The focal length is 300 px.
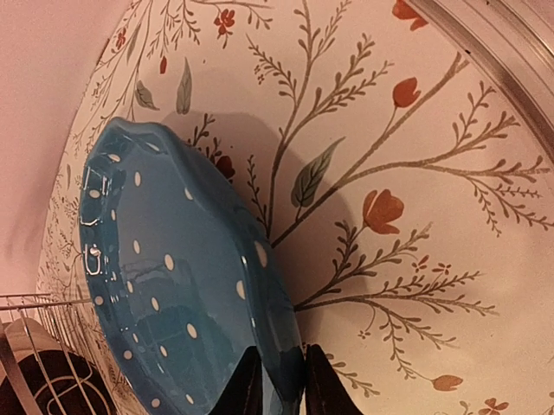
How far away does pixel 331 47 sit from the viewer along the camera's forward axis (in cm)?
9.9

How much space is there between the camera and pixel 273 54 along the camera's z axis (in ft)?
0.367

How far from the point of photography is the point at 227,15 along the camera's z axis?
121 millimetres

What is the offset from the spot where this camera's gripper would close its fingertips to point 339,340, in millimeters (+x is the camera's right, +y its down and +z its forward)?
(24, 3, 18)

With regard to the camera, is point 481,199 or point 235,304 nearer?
point 481,199

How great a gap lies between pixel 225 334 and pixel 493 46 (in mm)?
156

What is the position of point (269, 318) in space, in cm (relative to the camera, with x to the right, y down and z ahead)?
(-0.2, 3.0, 7.5)

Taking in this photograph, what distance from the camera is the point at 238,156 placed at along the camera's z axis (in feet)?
0.416

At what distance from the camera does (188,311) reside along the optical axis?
139mm

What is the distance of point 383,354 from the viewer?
0.102 meters

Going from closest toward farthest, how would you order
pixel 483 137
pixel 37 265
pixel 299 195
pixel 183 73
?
pixel 483 137 < pixel 299 195 < pixel 183 73 < pixel 37 265

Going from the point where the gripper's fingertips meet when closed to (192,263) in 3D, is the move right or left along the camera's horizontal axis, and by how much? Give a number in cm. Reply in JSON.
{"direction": "left", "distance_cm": 4.0}

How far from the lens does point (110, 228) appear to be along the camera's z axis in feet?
0.579

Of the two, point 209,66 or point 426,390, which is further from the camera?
point 209,66

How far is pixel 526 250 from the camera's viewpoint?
0.071 metres

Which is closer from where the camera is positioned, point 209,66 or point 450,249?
point 450,249

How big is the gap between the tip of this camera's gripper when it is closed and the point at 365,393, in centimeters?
5.0

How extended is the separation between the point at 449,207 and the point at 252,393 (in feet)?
0.268

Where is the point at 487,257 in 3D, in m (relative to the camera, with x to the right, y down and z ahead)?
(0.069, 0.017, 0.079)

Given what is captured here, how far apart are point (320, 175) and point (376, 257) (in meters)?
0.036

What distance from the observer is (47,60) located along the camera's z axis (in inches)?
7.43

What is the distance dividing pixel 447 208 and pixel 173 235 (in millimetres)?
116

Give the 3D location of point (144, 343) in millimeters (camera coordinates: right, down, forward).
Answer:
(-94, 97, 178)

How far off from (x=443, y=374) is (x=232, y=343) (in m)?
0.092

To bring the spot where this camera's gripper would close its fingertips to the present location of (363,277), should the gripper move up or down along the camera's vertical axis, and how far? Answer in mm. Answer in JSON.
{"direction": "up", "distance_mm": 26}

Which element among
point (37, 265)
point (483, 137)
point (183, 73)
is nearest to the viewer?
point (483, 137)

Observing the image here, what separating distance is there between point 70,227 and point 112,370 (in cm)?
16.6
